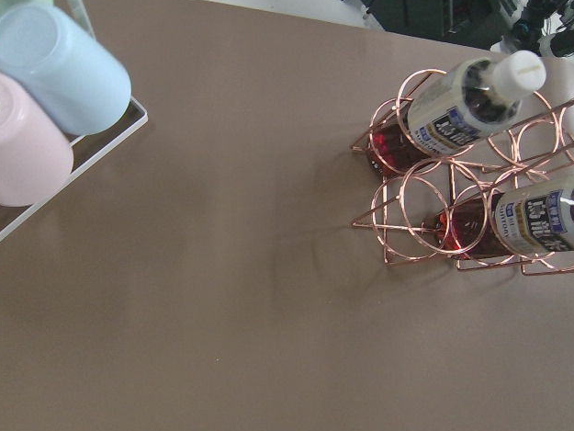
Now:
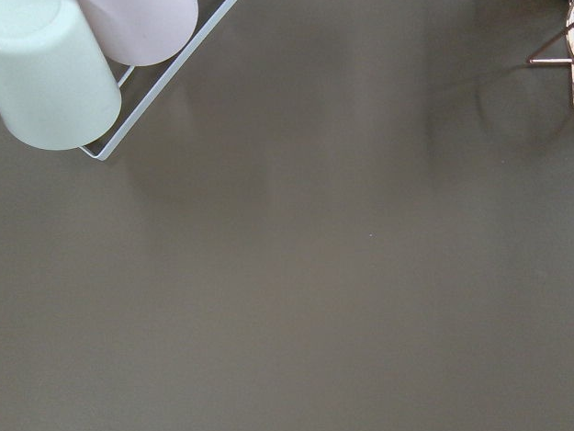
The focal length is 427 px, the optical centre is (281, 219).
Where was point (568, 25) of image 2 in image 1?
[384, 197]
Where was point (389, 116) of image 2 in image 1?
[241, 258]
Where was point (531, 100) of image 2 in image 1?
[354, 253]
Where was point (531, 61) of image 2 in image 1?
[354, 224]
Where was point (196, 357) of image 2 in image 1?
out of view
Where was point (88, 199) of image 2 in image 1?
out of view
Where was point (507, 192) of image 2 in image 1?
[332, 327]
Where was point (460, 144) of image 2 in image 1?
[297, 285]
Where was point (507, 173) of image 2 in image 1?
[333, 311]
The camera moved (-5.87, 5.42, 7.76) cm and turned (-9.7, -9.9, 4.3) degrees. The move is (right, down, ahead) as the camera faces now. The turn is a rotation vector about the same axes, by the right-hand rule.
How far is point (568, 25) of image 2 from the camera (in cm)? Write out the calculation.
In image 1: (384, 197)
Lens distortion: small
Corrected for the turn = (384, 197) rotated by (9.7, 9.9, -4.3) degrees = (465, 108)
Disparity in x = 465 - 568 = -103 px
Pixels from centre = 465 - 281 = 184 px
Depth = (focal length * move right - pixels from centre * move ahead) / disparity = (427 * (-5.87) - 184 * 7.76) / (-103) = (-2506.49 - 1427.84) / (-103) = -3934.33 / (-103) = 38.2 cm
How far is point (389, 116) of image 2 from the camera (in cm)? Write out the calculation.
In image 1: (241, 258)
Lens distortion: small
Corrected for the turn = (241, 258) rotated by (9.7, 9.9, -4.3) degrees = (315, 186)
Disparity in x = 315 - 389 = -74 px
Pixels from centre = 315 - 281 = 34 px
Depth = (focal length * move right - pixels from centre * move ahead) / disparity = (427 * (-5.87) - 34 * 7.76) / (-74) = (-2506.49 - 263.84) / (-74) = -2770.33 / (-74) = 37.4 cm
